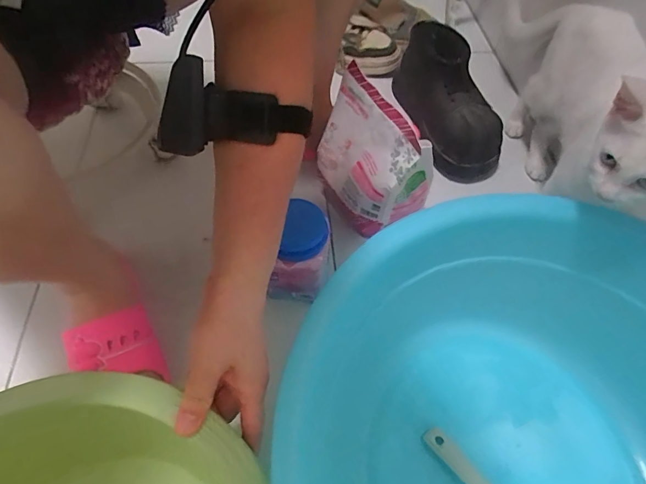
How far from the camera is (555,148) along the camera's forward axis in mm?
594

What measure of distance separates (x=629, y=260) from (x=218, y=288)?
396mm

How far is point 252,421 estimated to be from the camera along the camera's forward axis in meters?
0.32

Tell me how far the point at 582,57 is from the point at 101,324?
1.997ft

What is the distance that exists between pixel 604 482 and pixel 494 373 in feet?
0.48

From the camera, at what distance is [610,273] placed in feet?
1.38

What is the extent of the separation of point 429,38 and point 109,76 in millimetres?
458

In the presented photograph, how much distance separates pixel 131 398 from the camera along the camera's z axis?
12.38 inches

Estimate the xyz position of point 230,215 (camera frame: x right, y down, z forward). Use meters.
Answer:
(-0.068, -0.020, 0.301)

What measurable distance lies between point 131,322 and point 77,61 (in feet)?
0.98

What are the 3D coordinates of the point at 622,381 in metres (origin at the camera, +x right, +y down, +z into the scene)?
(0.327, 0.152, 0.445)

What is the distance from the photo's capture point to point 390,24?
80.3 centimetres

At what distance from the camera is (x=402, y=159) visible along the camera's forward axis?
454 mm

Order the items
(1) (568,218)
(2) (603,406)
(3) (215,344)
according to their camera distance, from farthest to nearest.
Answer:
(2) (603,406)
(1) (568,218)
(3) (215,344)

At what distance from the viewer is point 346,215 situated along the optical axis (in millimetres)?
599

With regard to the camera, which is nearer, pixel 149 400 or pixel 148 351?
pixel 149 400

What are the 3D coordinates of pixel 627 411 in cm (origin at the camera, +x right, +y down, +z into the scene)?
(32.9, 18.3, 44.0)

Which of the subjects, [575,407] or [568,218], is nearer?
[568,218]

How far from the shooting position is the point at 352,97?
494 mm

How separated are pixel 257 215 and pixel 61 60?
1.108 feet

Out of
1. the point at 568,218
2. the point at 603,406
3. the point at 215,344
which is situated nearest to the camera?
the point at 215,344

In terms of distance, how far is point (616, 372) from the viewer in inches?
17.60

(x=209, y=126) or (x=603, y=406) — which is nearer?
(x=209, y=126)
